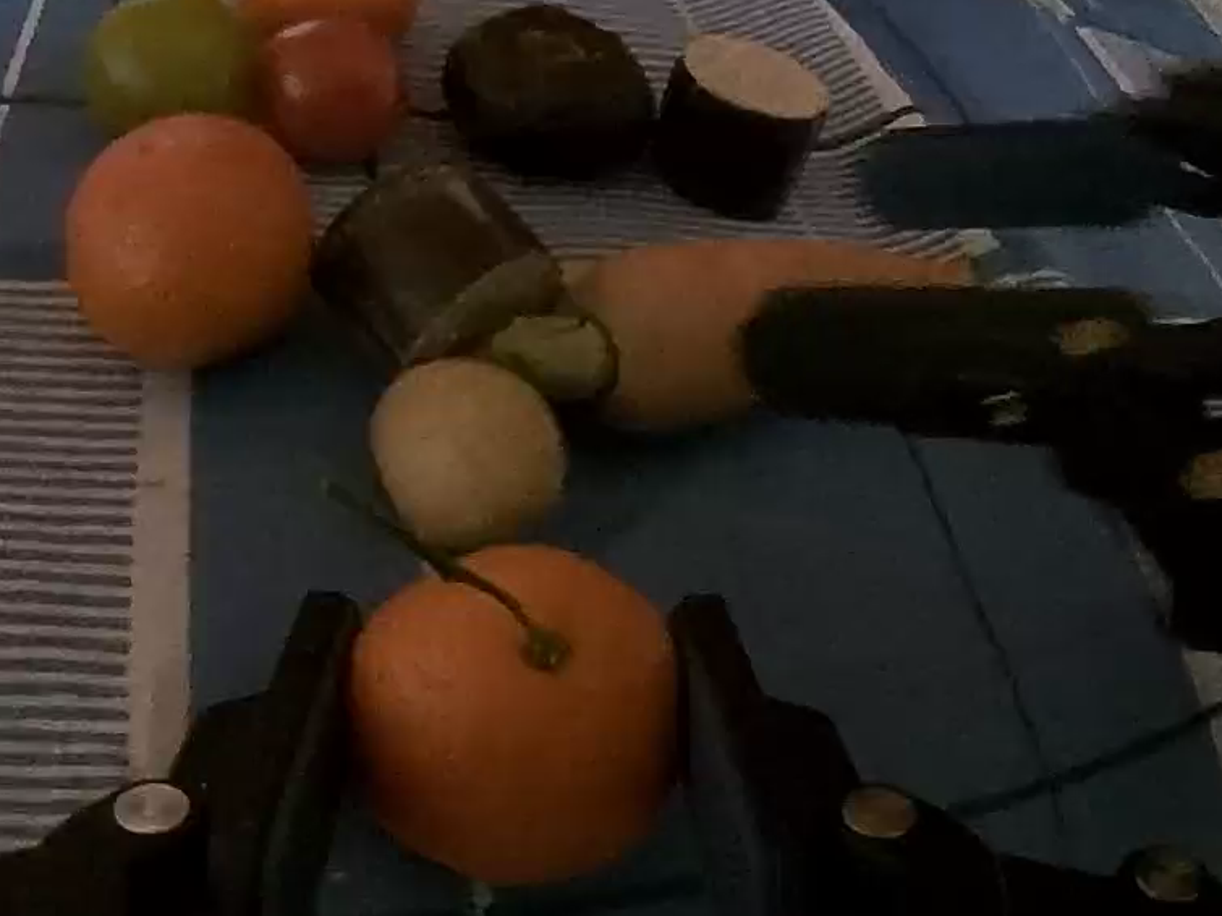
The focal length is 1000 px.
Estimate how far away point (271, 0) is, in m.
0.189
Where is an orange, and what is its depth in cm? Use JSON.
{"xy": [504, 767], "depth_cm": 9.2}
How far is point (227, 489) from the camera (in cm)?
13.6
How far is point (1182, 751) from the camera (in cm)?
13.6
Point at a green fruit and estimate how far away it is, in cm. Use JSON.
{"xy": [172, 50], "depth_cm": 16.5}
